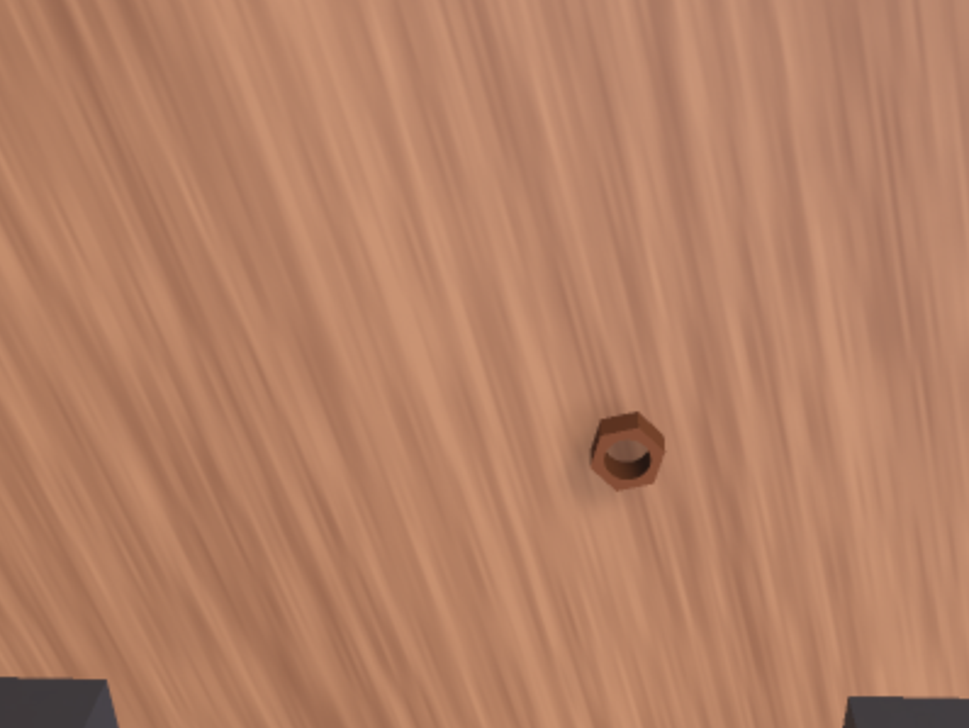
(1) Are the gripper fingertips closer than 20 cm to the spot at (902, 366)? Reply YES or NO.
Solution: YES
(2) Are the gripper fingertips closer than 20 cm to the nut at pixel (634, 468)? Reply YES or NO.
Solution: YES
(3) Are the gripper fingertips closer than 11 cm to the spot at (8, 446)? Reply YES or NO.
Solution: NO
